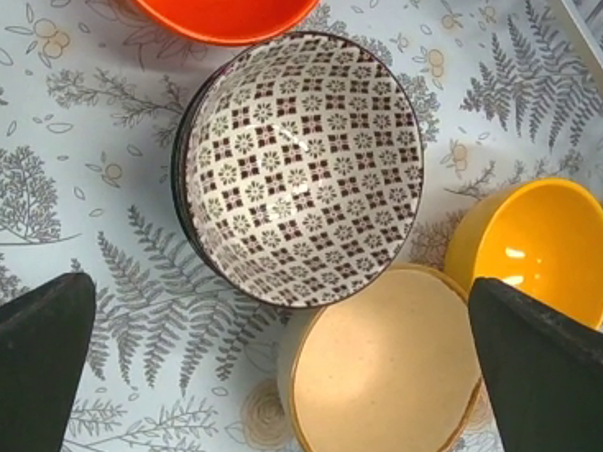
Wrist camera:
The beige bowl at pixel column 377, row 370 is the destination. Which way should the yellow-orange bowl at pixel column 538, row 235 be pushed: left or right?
left
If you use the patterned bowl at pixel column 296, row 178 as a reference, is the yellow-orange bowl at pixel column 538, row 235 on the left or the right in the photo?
right
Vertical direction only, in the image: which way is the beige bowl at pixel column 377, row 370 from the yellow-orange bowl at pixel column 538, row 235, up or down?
down
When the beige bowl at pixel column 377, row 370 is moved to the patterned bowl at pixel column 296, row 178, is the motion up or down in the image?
up
